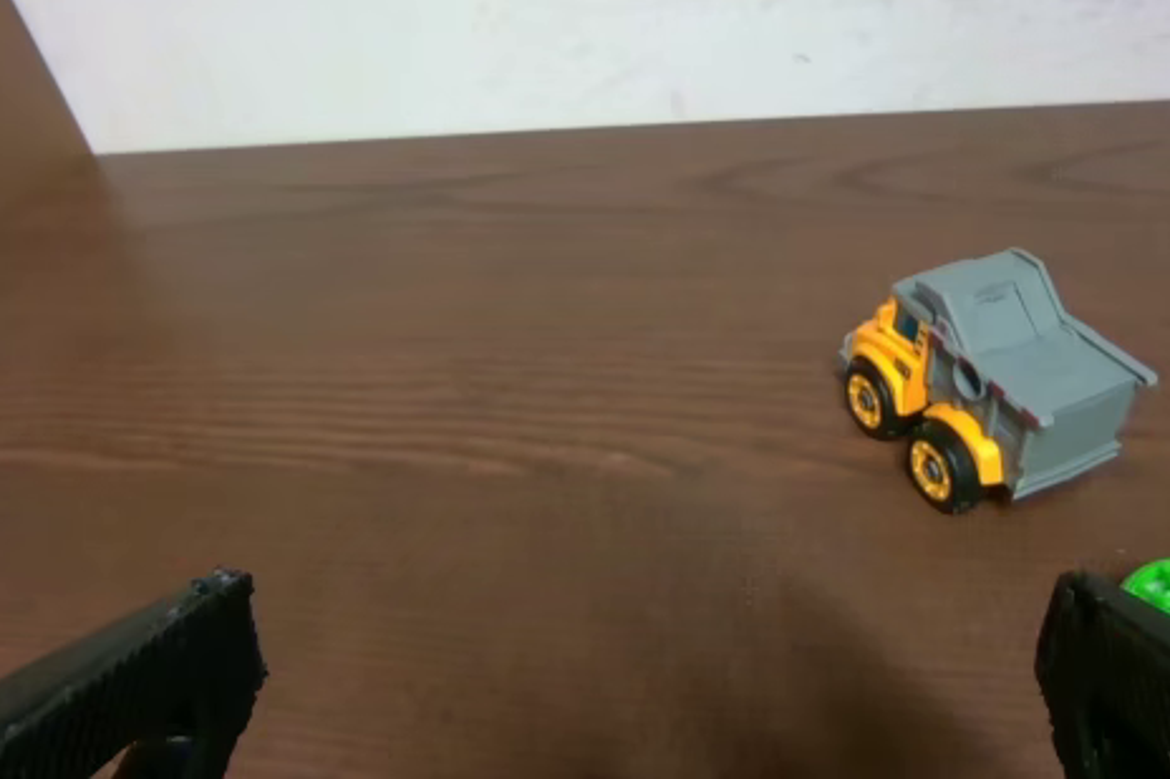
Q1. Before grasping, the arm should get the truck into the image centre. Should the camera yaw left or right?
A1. Right

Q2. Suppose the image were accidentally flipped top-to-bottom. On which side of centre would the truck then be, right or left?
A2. Right

